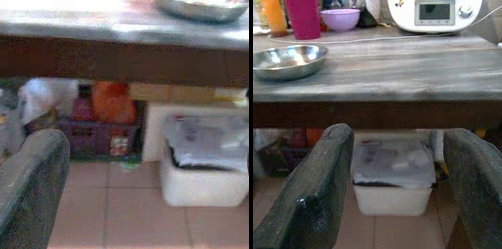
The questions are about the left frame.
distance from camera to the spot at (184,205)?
It's 97.1 cm away.
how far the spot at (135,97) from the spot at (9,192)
It comes to 89.6 cm.
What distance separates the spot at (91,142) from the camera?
About 107.6 cm.
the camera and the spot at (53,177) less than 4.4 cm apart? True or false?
false
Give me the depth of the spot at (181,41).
It's about 33.9 cm away.
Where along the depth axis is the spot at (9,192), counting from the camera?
Maybe 6.4 cm.
